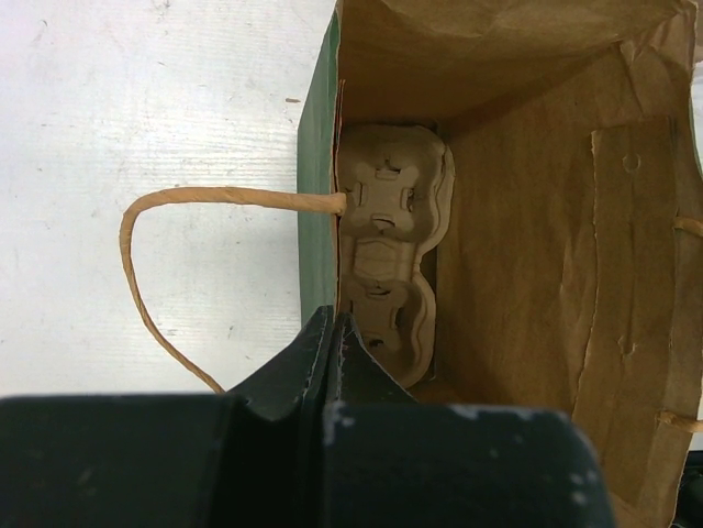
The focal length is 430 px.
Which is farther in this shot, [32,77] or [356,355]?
[32,77]

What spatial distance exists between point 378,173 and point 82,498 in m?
0.347

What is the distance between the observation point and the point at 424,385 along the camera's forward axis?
374 millimetres

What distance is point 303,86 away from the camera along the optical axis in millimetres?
372

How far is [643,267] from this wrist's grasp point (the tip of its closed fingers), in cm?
14.1

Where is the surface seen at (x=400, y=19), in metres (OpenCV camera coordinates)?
(0.022, -0.105, 0.180)

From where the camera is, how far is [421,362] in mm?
374

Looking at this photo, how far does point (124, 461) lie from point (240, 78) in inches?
15.18

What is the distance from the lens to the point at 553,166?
0.246m

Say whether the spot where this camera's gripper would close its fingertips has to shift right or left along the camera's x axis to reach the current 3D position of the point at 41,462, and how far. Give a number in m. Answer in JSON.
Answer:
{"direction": "left", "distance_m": 0.017}

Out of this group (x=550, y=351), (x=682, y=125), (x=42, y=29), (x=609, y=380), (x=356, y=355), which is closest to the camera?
(x=356, y=355)

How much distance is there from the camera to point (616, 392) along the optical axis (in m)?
0.196

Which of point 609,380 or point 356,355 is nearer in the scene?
point 356,355

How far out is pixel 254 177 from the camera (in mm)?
379

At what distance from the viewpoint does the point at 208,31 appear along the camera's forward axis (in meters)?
0.357

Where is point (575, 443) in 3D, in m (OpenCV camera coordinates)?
(0.017, 0.013, 0.032)

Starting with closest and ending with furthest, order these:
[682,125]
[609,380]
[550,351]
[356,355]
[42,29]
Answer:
[356,355], [682,125], [609,380], [550,351], [42,29]

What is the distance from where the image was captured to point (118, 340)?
38.5 centimetres

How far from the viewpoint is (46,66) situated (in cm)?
34.6

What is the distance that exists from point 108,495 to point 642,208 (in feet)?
0.723

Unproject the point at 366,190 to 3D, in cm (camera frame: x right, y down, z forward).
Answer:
(1.4, -6.5, 36.1)

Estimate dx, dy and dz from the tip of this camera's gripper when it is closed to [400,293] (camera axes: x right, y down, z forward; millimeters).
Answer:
(49, 4, 222)

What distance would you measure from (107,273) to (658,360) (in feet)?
1.298

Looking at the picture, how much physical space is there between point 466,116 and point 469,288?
0.427 feet

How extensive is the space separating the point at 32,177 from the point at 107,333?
0.145 meters

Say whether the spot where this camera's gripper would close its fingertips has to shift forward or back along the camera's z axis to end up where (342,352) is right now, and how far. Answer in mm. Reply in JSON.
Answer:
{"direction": "back", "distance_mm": 47}
